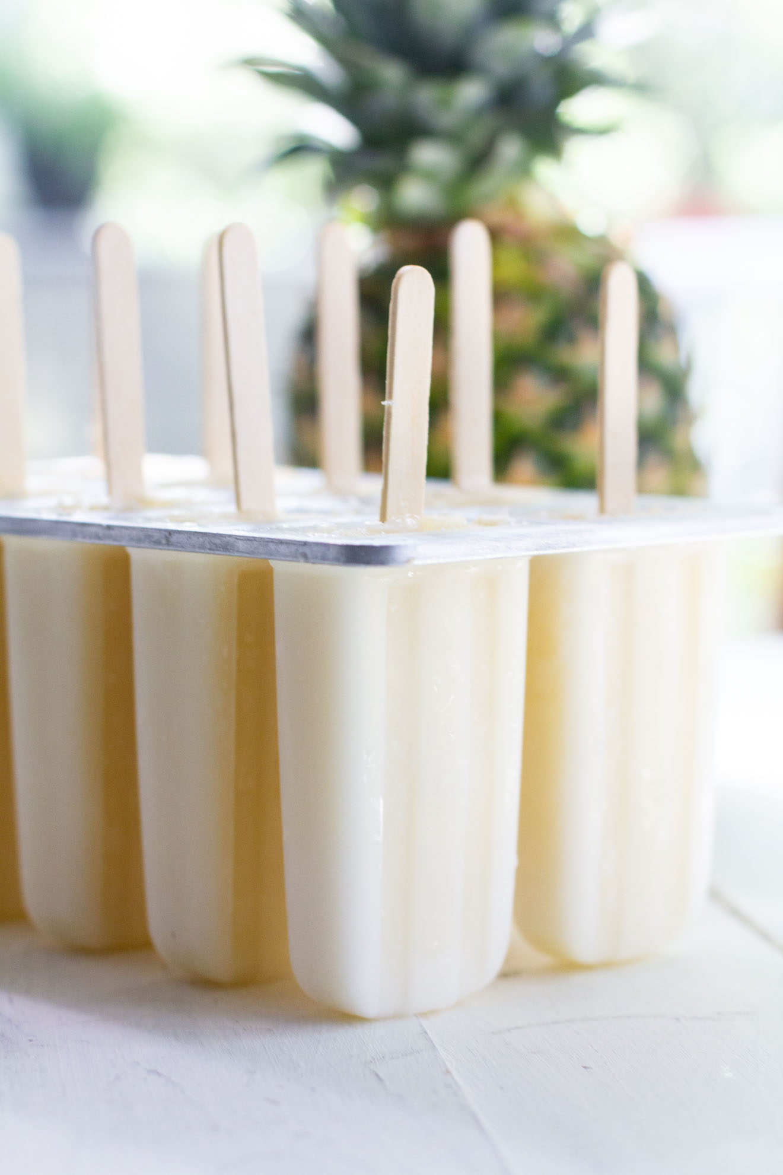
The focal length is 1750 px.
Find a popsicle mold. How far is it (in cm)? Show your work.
Pixel: (399, 777)
Edge pixels: (392, 1013), (403, 569)
Apparent size = √((403 − 392)² + (1013 − 569)²) = 444 px
True size ≈ 8.9 cm
Distance = focal length × true size ÷ apparent size = 1750 × 8.9 ÷ 444 = 35.1 cm
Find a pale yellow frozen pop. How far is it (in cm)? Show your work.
Pixel: (213, 701)
Edge pixels: (207, 977), (236, 225)
Apparent size = √((236 − 207)² + (977 − 225)²) = 753 px
True size ≈ 15.9 cm
Distance = focal length × true size ÷ apparent size = 1750 × 15.9 ÷ 753 = 37.0 cm
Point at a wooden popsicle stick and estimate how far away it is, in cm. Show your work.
Pixel: (248, 372)
Edge pixels: (236, 225), (260, 516)
Apparent size = √((260 − 236)² + (516 − 225)²) = 292 px
True size ≈ 6.1 cm
Distance = focal length × true size ÷ apparent size = 1750 × 6.1 ÷ 292 = 36.6 cm
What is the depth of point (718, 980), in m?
0.377
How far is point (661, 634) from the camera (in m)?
0.381
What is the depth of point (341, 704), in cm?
34.0
